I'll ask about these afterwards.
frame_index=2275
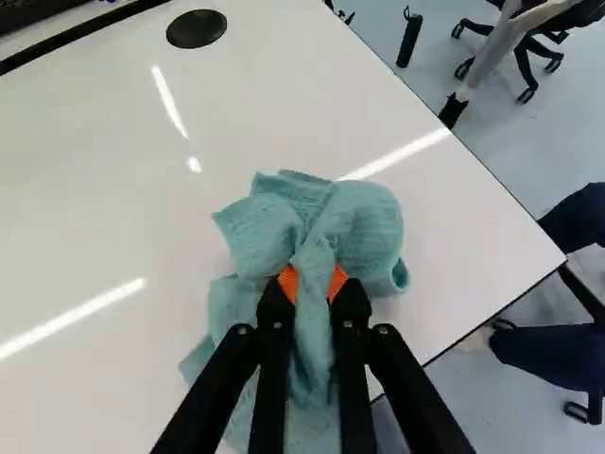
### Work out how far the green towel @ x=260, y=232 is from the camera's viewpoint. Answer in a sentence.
Seen from the camera, the green towel @ x=260, y=232 lies at a depth of 15.1 cm.

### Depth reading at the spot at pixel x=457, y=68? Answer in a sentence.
Seen from the camera, the spot at pixel x=457, y=68 lies at a depth of 140.3 cm.

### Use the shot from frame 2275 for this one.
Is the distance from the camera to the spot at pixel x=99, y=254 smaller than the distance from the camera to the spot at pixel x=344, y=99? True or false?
True.

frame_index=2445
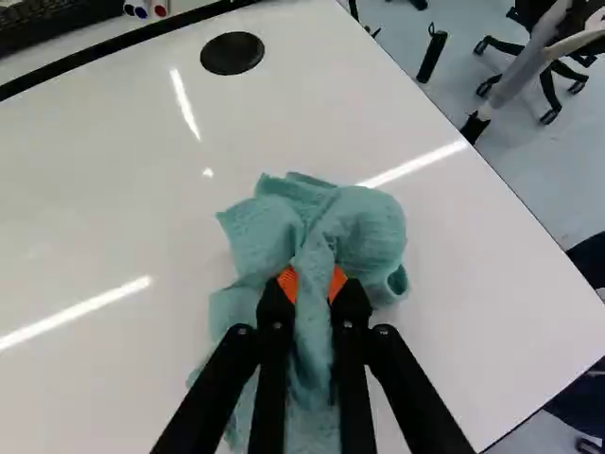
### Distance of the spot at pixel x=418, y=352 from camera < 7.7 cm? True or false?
False.

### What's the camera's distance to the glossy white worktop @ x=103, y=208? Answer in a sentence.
The glossy white worktop @ x=103, y=208 appears at a camera distance of 23.6 cm.

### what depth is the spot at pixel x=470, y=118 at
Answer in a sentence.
The distance from the camera to the spot at pixel x=470, y=118 comes out to 118.7 cm.

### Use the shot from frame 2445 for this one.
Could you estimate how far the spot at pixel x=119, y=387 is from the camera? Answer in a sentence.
The spot at pixel x=119, y=387 sits 18.0 cm from the camera.

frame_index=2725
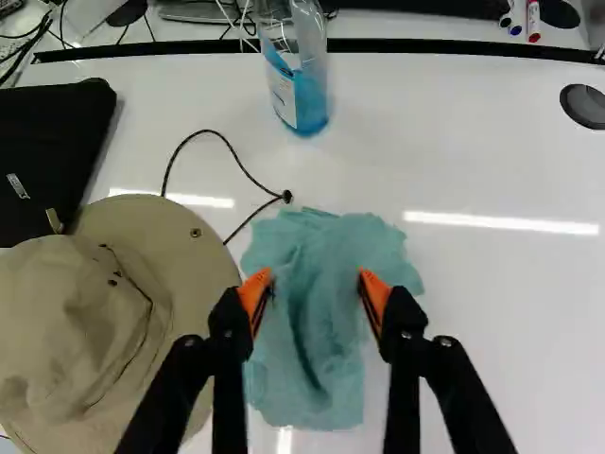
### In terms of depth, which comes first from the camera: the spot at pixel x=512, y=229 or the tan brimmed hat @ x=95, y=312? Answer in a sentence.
In the comparison between the spot at pixel x=512, y=229 and the tan brimmed hat @ x=95, y=312, the closer to the camera is the tan brimmed hat @ x=95, y=312.

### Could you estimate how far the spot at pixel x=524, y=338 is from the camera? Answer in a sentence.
The depth of the spot at pixel x=524, y=338 is 24.5 cm.

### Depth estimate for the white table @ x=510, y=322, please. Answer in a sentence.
In this image, the depth of the white table @ x=510, y=322 is roughly 25.0 cm.

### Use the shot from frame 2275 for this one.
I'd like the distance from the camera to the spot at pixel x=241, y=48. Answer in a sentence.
The spot at pixel x=241, y=48 sits 30.9 cm from the camera.

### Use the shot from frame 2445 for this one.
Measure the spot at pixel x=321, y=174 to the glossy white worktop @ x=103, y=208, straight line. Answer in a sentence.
A straight line from the spot at pixel x=321, y=174 to the glossy white worktop @ x=103, y=208 would be 23.4 cm long.

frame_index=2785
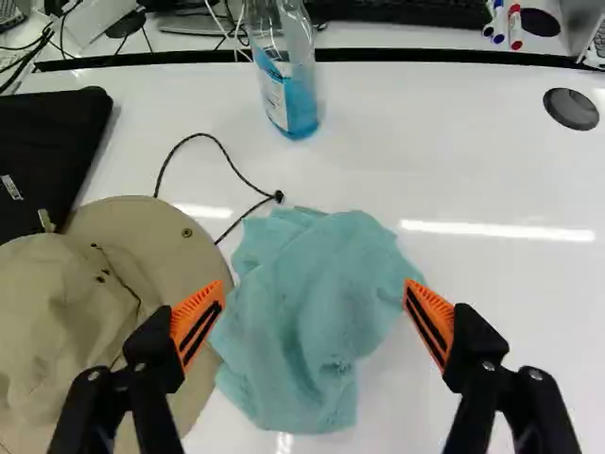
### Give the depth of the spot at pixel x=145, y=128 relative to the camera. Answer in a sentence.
From the lens, the spot at pixel x=145, y=128 is about 34.6 cm away.

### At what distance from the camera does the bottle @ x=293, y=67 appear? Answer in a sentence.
The z-distance from the camera to the bottle @ x=293, y=67 is 24.0 cm.

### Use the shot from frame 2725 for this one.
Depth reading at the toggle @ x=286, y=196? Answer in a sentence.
In camera coordinates, the toggle @ x=286, y=196 has a depth of 28.8 cm.

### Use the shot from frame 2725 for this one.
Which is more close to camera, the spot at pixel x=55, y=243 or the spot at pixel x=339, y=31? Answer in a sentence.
Of the spot at pixel x=55, y=243 and the spot at pixel x=339, y=31, the shallower in depth is the spot at pixel x=55, y=243.

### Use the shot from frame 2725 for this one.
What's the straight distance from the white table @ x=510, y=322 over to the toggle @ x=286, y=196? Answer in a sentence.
As the crow flies, the white table @ x=510, y=322 to the toggle @ x=286, y=196 is 29.8 cm.

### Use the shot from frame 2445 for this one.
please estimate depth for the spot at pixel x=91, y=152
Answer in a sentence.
The photo places the spot at pixel x=91, y=152 at a depth of 26.1 cm.

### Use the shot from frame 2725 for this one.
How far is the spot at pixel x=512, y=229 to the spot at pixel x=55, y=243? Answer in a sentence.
A straight line from the spot at pixel x=512, y=229 to the spot at pixel x=55, y=243 would be 49.4 cm long.

